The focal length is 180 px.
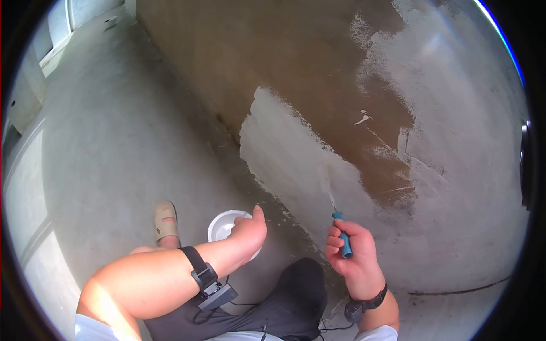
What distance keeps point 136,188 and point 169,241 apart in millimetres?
296

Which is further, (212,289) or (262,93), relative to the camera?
(262,93)

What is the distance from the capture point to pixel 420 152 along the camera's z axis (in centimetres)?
25.6

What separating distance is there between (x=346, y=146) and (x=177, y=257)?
1.393 feet

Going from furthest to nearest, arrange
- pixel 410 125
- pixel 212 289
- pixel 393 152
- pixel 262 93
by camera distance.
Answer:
1. pixel 262 93
2. pixel 393 152
3. pixel 410 125
4. pixel 212 289

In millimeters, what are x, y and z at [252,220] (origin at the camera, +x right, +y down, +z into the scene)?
(-34, 109, 331)

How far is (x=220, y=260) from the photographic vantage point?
0.234 metres

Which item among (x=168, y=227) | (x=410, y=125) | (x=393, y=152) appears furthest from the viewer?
(x=168, y=227)

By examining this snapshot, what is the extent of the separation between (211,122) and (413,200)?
0.884m

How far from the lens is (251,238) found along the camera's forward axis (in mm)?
284

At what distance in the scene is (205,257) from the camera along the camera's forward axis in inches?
8.80

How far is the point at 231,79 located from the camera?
0.557 metres

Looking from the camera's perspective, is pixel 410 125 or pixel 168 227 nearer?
pixel 410 125

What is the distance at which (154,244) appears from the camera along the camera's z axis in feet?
1.859

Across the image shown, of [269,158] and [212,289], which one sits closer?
[212,289]

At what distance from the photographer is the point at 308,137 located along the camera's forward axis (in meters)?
0.476

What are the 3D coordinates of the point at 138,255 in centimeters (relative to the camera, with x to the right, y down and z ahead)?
(-21.6, 14.8, 19.7)

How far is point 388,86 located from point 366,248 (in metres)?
0.297

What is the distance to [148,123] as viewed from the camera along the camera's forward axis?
0.744 metres

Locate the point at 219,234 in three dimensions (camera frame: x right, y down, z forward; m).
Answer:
(-0.151, 0.209, 0.484)

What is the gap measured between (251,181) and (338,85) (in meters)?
0.630

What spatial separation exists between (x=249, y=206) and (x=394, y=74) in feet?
2.505

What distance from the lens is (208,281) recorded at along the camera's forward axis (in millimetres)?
203
